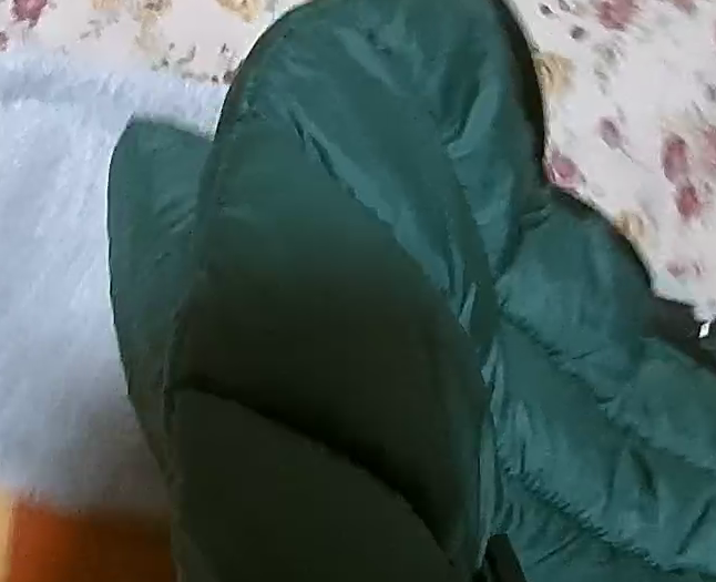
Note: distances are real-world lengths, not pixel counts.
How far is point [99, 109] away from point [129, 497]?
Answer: Approx. 174 millimeters
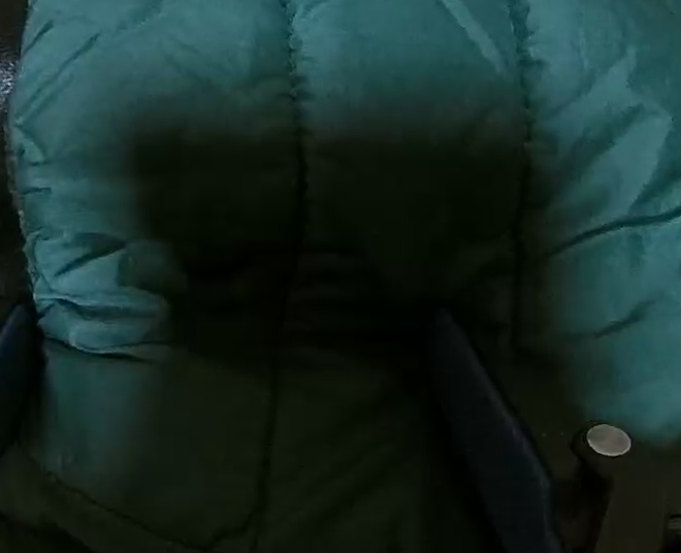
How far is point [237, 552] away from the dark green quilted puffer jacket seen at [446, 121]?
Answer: Approx. 74 millimeters
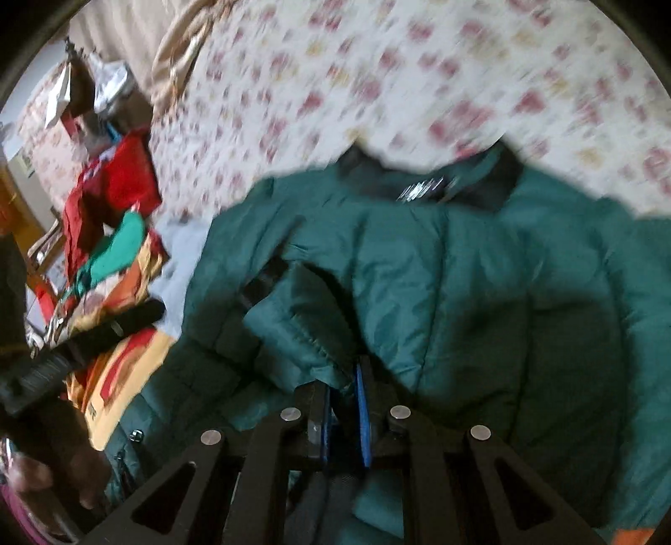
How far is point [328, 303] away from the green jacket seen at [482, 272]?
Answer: Approx. 88 millimeters
